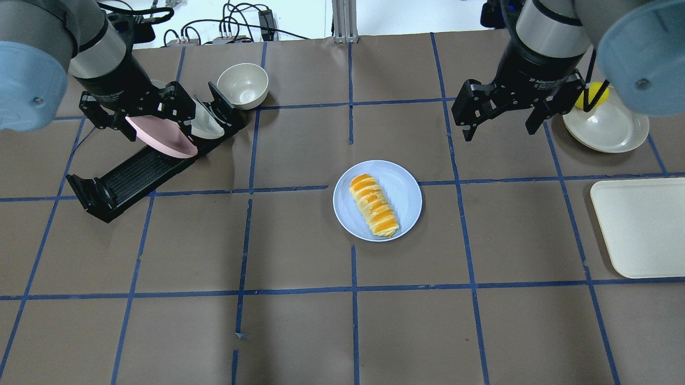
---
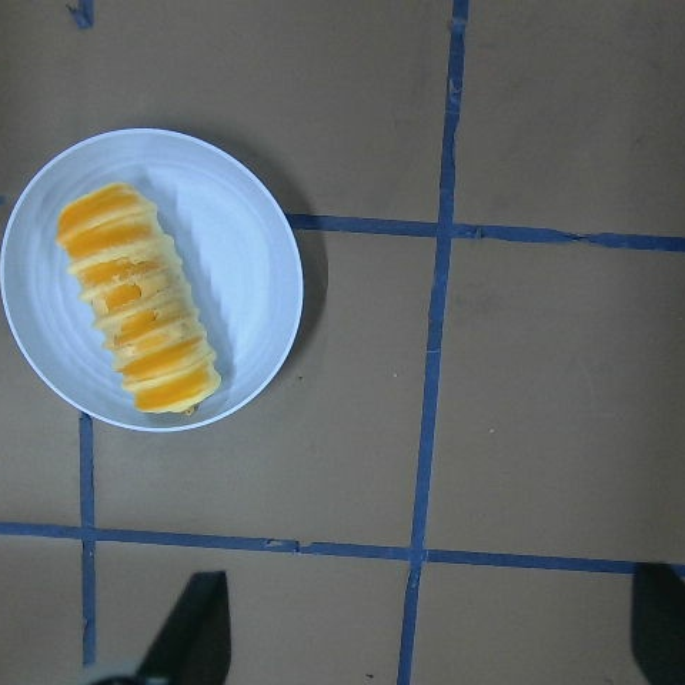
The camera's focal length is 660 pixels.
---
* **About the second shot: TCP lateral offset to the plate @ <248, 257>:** left 100 millimetres
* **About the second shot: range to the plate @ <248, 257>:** 453 millimetres
